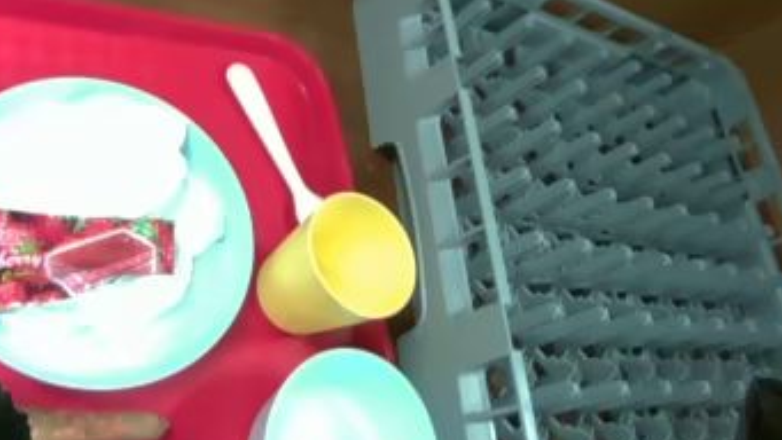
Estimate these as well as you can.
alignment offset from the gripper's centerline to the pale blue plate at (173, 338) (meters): left: 0.119, down: 0.210
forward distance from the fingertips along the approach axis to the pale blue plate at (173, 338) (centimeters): 26.6
